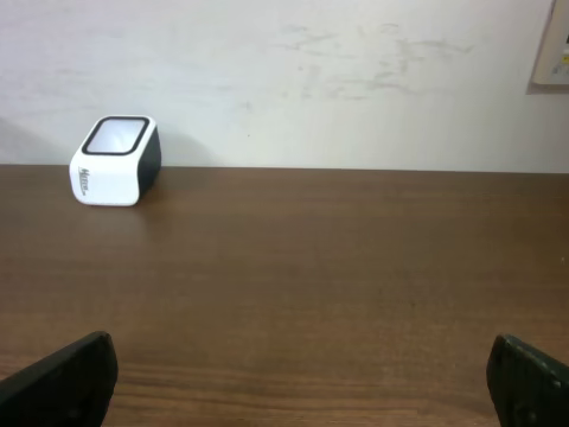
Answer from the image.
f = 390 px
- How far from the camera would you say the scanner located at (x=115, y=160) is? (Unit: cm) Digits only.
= 49.9
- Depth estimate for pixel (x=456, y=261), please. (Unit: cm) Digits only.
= 40.8
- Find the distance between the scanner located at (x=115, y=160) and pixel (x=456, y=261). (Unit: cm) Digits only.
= 43.0
